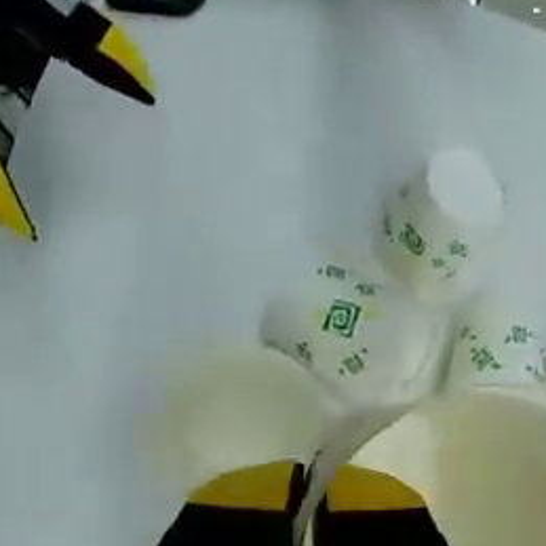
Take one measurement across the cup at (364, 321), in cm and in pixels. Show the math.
True size: about 5.8 cm
Edges: (328, 384), (384, 287)
Size in pixels = sqrt((384 - 328)^2 + (384 - 287)^2) = 112 px
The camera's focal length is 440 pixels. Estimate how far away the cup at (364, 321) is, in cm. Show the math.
Distance = focal length * true size / size in pixels = 440 * 5.8 / 112 = 22.8 cm
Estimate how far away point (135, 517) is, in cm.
21.1
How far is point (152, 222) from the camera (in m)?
0.280
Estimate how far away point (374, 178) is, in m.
0.327
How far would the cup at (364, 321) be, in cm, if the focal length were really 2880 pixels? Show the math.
Distance = focal length * true size / size in pixels = 2880 * 5.8 / 112 = 149.1 cm
